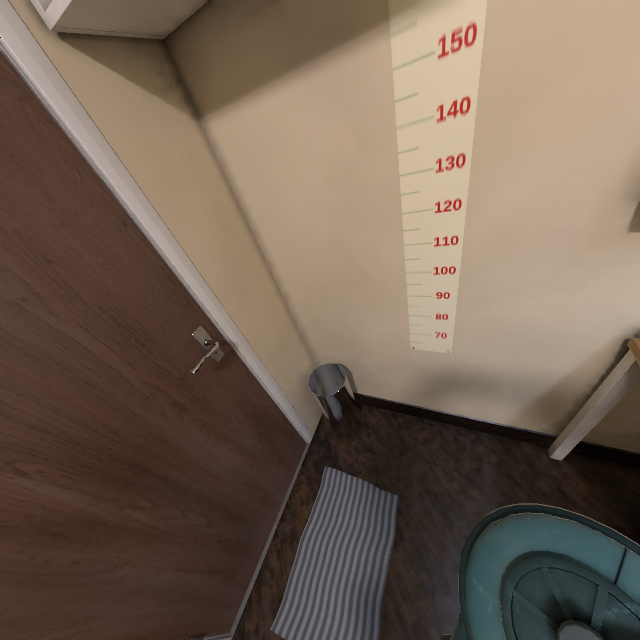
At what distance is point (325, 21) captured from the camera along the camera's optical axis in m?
0.491

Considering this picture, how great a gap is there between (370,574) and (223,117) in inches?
69.34

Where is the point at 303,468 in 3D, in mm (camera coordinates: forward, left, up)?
(1388, 96, -867)

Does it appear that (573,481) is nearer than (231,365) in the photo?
No

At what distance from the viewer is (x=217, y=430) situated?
874mm

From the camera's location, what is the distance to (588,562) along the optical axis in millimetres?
93

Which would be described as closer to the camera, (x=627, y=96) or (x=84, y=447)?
(x=627, y=96)

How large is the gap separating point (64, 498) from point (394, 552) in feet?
3.917

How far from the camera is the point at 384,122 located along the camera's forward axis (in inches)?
22.24

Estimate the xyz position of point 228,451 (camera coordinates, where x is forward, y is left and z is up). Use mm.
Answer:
(927, 357, -513)

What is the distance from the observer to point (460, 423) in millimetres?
1292

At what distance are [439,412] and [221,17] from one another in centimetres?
168.3

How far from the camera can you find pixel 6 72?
42.3cm

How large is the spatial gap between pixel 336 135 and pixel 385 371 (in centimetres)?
103.2

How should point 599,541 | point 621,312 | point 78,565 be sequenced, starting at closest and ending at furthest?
point 599,541 → point 78,565 → point 621,312

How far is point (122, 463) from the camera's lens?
24.24 inches

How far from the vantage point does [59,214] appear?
1.609 ft

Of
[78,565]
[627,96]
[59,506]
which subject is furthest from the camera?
[78,565]

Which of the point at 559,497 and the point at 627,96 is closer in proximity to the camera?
the point at 627,96

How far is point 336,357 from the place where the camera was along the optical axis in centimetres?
134.3

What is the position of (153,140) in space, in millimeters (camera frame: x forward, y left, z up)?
(620, 434, 468)

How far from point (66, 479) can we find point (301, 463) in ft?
3.654

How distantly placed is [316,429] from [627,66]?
5.563ft
